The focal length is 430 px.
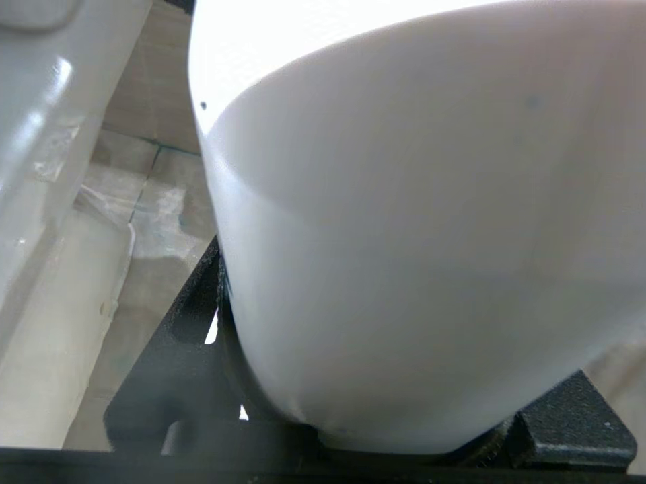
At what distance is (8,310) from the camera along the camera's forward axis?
204 mm

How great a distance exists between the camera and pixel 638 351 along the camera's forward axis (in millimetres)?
722

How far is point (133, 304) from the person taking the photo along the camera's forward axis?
0.569 m

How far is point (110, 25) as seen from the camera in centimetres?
20.9

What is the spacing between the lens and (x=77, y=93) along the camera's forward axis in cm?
19.8

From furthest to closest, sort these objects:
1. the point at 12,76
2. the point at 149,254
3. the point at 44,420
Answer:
the point at 149,254, the point at 44,420, the point at 12,76

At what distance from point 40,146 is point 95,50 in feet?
0.183

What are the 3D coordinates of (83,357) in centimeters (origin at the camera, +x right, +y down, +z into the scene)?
(-28.7, 13.9, 50.6)

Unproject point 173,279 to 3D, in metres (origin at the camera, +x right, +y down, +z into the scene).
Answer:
(-0.205, 0.051, 0.587)

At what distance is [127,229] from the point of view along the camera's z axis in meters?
0.585

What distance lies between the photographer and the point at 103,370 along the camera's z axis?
53.2cm

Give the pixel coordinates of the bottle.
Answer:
(466, 256)

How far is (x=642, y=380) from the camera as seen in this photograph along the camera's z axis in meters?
0.698

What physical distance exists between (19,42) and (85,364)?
17.21 inches

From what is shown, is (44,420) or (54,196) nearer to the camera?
(54,196)

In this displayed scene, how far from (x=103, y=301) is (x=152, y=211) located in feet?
0.473

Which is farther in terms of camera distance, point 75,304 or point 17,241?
point 75,304

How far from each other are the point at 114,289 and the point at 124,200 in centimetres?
13.0
